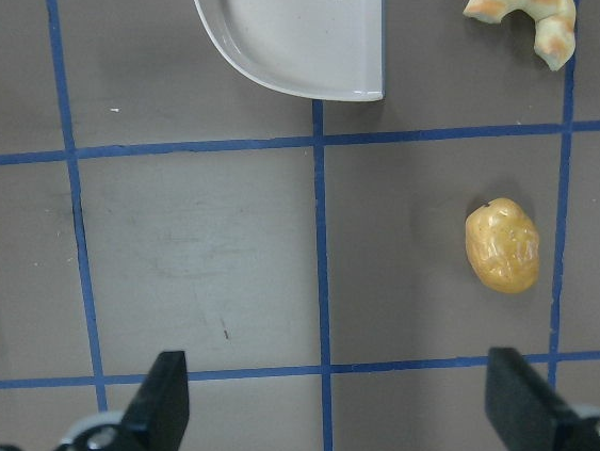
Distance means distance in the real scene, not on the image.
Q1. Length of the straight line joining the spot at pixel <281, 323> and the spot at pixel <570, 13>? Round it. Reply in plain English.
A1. Straight-line distance, the spot at pixel <281, 323> to the spot at pixel <570, 13>: 39cm.

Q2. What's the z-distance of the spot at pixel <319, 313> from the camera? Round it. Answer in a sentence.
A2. The image puts the spot at pixel <319, 313> at a depth of 51cm.

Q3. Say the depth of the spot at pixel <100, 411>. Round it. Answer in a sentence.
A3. The range from the camera to the spot at pixel <100, 411> is 53cm.

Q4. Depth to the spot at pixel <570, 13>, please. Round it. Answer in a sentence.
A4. The spot at pixel <570, 13> is at a depth of 44cm.

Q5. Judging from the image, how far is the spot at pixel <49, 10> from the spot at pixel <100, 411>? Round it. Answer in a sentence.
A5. The estimated distance from the spot at pixel <100, 411> to the spot at pixel <49, 10> is 40cm.

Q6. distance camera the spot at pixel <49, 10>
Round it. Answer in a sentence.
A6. The scene depth at the spot at pixel <49, 10> is 46cm.

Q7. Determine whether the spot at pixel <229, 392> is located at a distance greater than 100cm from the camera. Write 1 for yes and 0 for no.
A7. 0

